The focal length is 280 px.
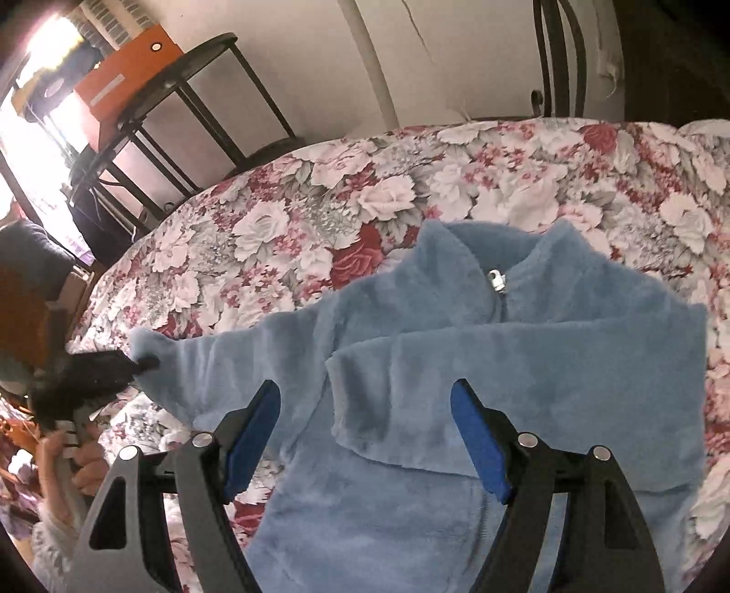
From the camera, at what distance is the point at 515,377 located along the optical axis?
0.179 metres

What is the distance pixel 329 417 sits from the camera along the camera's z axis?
218mm

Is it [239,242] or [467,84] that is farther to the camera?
[467,84]

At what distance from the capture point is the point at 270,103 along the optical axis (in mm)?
615

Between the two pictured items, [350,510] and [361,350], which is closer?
[350,510]

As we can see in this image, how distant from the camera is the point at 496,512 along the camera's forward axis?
13.7 cm

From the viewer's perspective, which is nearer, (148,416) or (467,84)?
(148,416)

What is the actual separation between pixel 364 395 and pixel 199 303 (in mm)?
280

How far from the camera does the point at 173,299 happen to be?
0.370 m

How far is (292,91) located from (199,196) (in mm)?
442

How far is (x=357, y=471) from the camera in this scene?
0.617 feet

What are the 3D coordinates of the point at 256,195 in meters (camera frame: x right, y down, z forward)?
(-0.172, -0.180, 0.393)

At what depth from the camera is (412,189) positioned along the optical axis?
28.5 cm

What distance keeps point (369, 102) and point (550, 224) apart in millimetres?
670

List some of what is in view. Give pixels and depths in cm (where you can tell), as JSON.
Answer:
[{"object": "floral bedspread", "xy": [283, 228], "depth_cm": 35.8}, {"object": "blue fleece jacket", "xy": [479, 392]}]

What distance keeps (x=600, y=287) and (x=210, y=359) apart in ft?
1.326

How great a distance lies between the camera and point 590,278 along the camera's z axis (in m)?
0.176

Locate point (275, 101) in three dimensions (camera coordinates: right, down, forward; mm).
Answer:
(-266, -612, 627)
